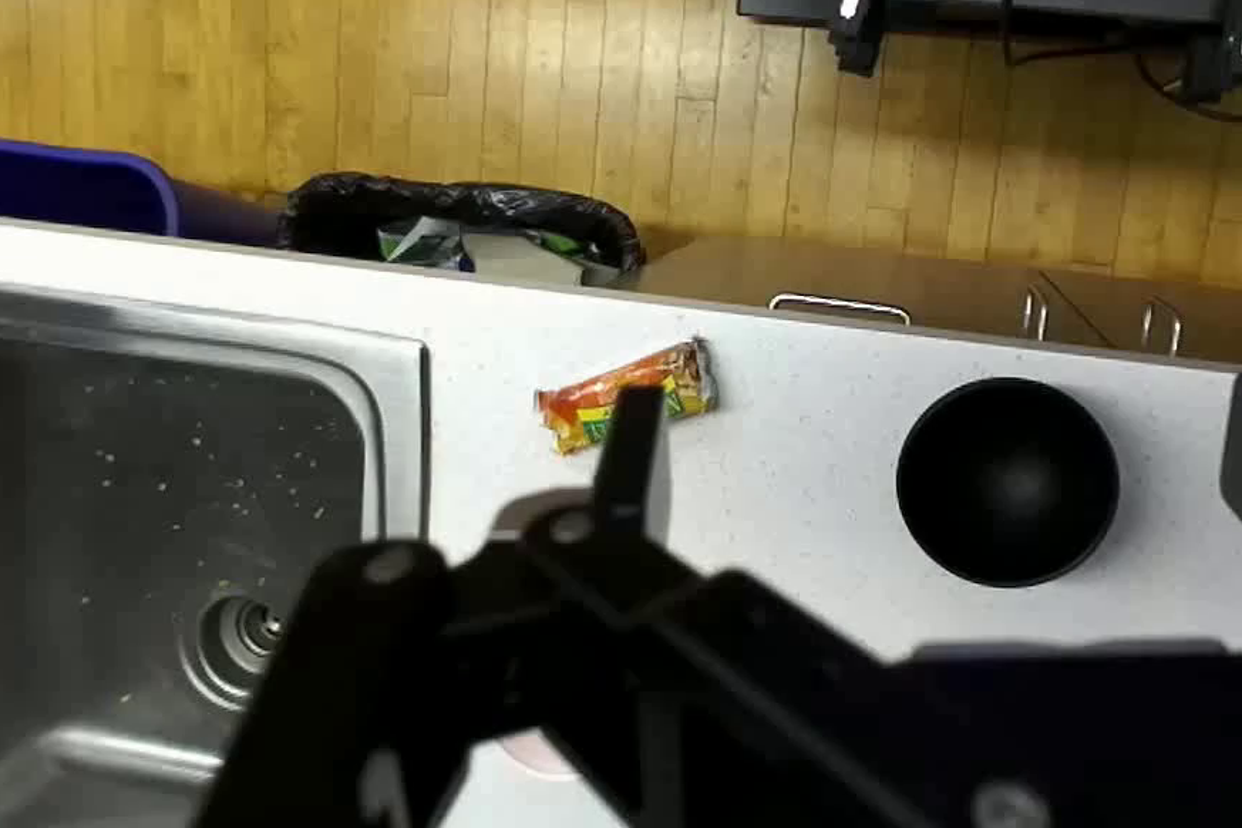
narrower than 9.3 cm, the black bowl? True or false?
False
